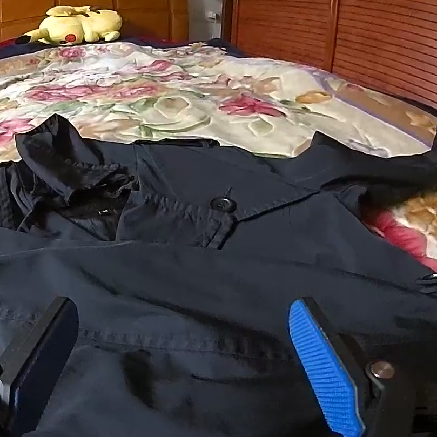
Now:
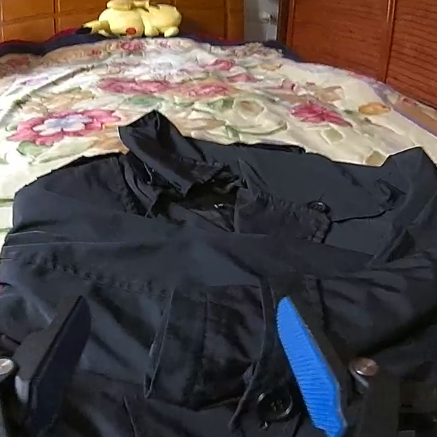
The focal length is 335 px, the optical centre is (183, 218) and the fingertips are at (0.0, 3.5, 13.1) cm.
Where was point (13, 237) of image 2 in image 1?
out of view
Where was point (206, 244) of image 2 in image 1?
[56, 259]
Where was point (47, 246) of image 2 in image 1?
out of view
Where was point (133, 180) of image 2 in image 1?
[16, 190]
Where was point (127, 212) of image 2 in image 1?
[1, 226]
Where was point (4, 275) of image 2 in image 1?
out of view
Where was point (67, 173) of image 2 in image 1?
out of view
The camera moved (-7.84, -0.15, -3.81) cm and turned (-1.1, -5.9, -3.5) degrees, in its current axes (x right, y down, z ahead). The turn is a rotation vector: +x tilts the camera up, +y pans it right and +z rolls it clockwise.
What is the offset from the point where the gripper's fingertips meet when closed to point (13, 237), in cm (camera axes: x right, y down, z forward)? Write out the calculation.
Same point in image 1: out of view, so can't triangulate
Estimated depth ≈ 25.8 cm
Right of the camera ≈ -14.4 cm
Down from the camera ≈ 1.7 cm
Offset = (right, down, depth) - fingertips = (-14.4, 1.7, 25.8) - (0.0, 3.5, 13.1) = (-14.4, -1.8, 12.7) cm
Between the fingers? no
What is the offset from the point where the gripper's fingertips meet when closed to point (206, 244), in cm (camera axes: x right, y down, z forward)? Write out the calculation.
Same point in image 1: (56, 259)
Lens distortion: small
With the camera's turn undone = (56, 259) rotated by (1.1, 5.9, 3.5) degrees = (92, 245)
Shift in x = 92 - 206 = -114 px
Pixels from centre = 92 - 183 = -91 px
Depth = (focal length × move right - pixels from centre × move ahead) / shift = (335 × (-7.84) - (-91) × (-3.81)) / (-114) = (-2626.4 - 346.71) / (-114) = -2973.11 / (-114) = 26.1 cm
Right of the camera = (x - centre x) × depth / focal length = (206 - 183) × 26.1 / 335 = 1.8 cm
Down from the camera = (y - centre y) × depth / focal length = (244 - 218) × 26.1 / 335 = 2.0 cm
Offset = (right, down, depth) - fingertips = (1.8, 2.0, 26.1) - (0.0, 3.5, 13.1) = (1.8, -1.5, 13.0) cm
Between the fingers? no
